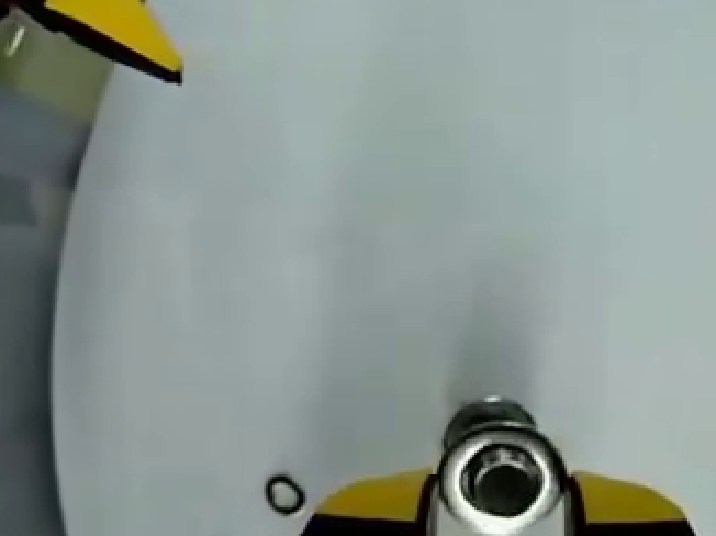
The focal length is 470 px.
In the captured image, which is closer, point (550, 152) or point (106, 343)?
point (550, 152)

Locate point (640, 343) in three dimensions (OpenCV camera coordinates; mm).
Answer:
(114, 32, 163)

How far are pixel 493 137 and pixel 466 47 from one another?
5.0 cm

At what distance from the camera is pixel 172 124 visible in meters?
0.231

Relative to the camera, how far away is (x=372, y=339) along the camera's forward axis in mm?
189

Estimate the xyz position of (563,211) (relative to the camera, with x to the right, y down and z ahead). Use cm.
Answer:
(8.4, -2.4, 17.9)

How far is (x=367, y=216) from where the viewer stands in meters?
0.197

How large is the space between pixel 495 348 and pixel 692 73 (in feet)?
0.559

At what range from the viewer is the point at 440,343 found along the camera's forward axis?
18.2cm

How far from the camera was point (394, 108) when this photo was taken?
0.665 ft

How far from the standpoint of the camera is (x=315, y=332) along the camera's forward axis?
195 millimetres

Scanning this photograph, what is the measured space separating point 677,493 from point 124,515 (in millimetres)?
276

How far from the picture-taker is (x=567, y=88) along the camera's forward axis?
0.186 m

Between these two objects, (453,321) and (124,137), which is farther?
(124,137)

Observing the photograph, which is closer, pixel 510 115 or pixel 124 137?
pixel 510 115

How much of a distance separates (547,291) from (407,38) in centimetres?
13.7

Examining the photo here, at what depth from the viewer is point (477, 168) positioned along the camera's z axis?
0.623 feet

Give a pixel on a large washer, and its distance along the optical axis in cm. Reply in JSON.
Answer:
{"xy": [501, 475], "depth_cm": 11.4}
